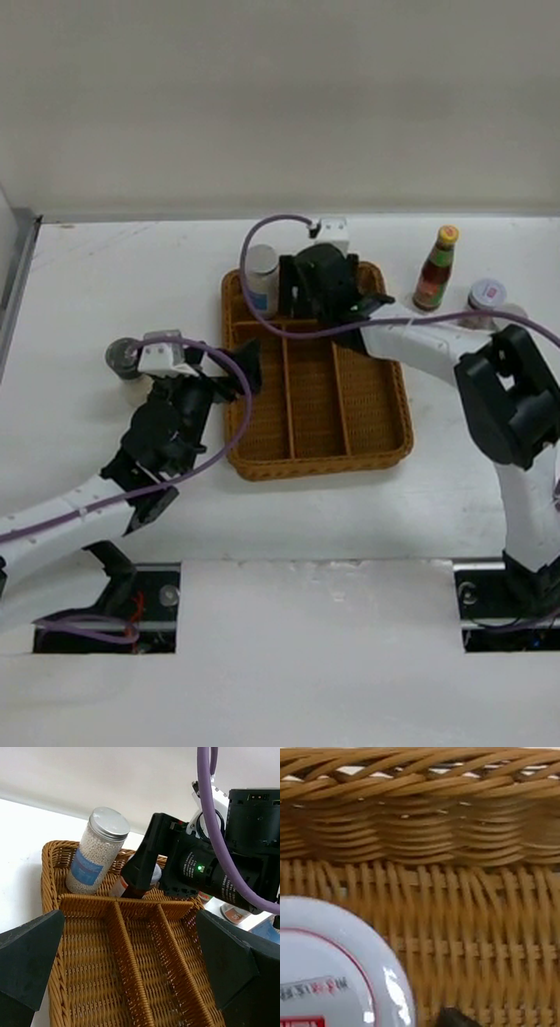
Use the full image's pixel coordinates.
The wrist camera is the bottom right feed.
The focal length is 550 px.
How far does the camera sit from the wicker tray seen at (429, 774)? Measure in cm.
18.9 cm
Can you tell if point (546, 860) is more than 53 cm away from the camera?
no
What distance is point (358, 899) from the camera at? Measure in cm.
22.6 cm
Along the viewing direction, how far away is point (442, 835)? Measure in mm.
212 mm
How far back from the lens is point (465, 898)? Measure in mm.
227 mm
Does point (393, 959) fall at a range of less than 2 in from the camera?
no
